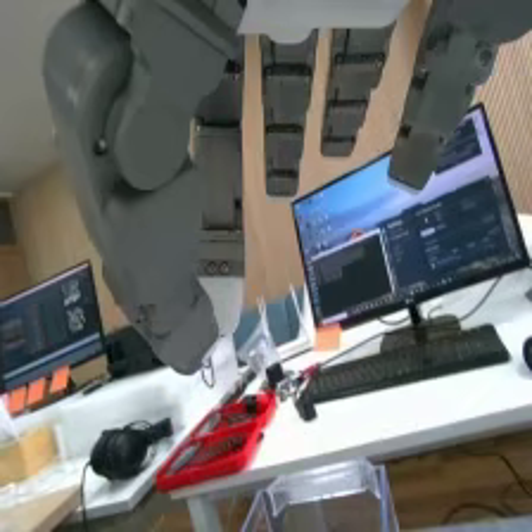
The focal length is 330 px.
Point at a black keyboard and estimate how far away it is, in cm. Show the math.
Position in the image: (483, 345)
Edge pixels: (298, 399), (501, 340)
Span in the image = √((501 - 298)² + (399 - 340)²) = 211 px
Actual span ≈ 42.2 cm
Depth = focal length · actual span / span in the image = 330 · 42.2 / 211 = 66.0 cm
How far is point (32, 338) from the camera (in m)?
1.430
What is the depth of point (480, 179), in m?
0.796
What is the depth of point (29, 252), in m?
3.675
